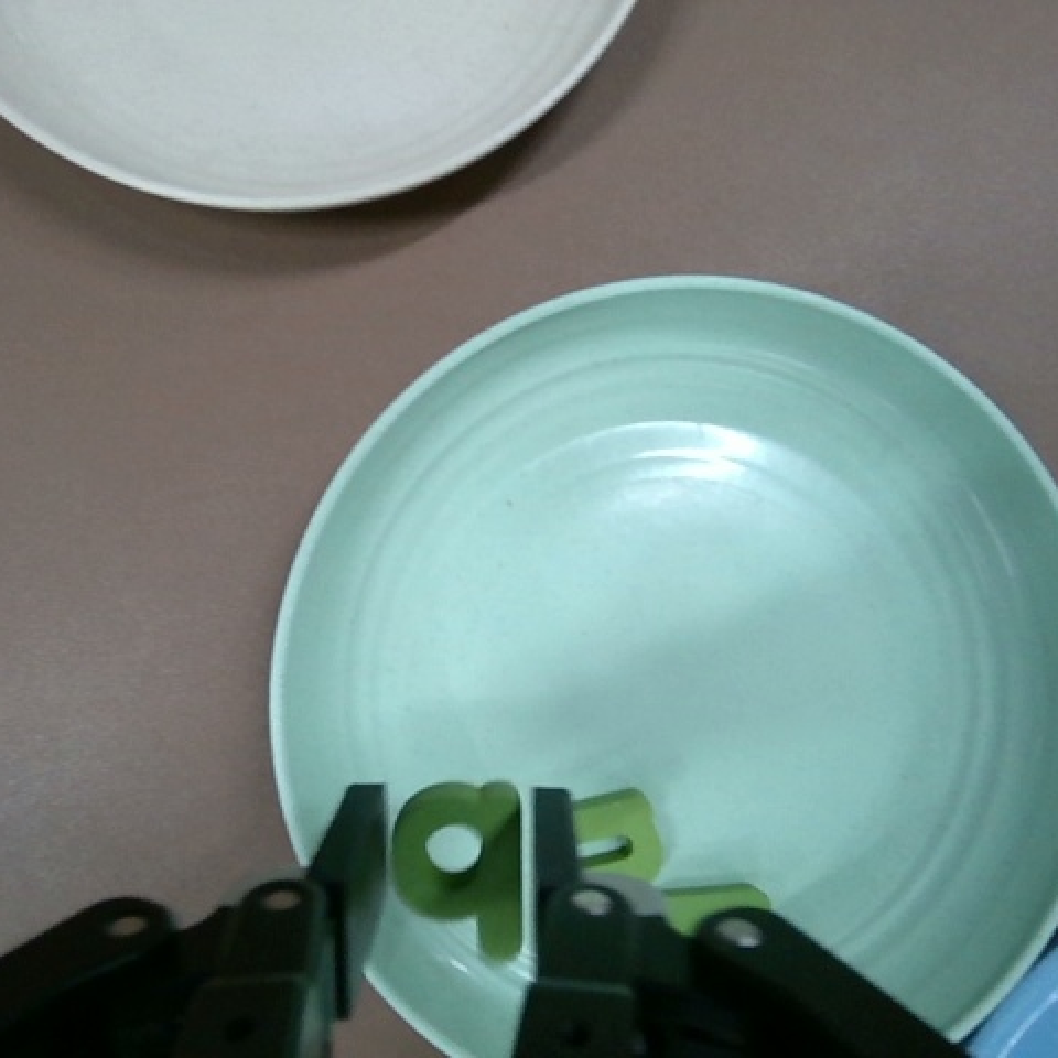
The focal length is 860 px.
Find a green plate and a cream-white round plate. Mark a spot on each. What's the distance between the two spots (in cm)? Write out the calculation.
Green plate: pixel (691, 541), depth ≈ 22.1 cm
Cream-white round plate: pixel (234, 104), depth ≈ 22.0 cm
Offset in the image plane ≈ 16.4 cm
Depth offset = 22.1 - 22.0 = 0.1 cm
Total distance = sqrt(offset in the image plane^2 + depth offset^2) = sqrt(16.4^2 + 0.1^2) = 16.4 cm
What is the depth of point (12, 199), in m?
0.222
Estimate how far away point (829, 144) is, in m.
0.230
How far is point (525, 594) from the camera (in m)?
0.219
